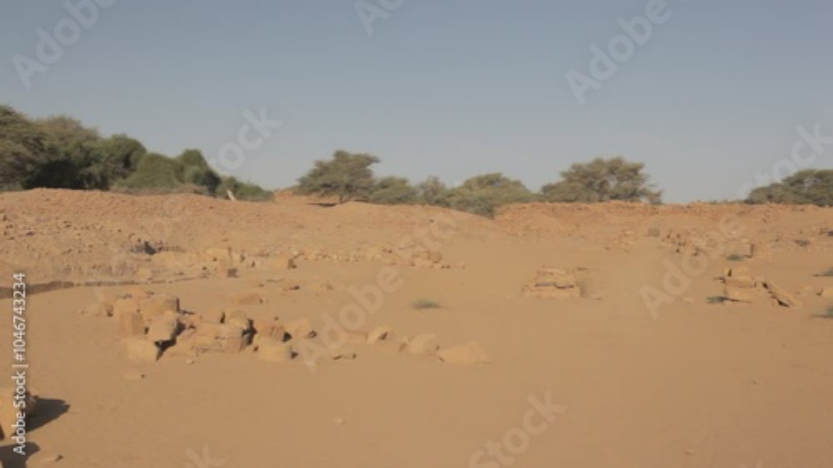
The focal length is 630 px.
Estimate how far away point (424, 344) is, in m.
7.793
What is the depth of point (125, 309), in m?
8.477
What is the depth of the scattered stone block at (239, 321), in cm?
788.7
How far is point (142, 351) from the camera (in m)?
6.871
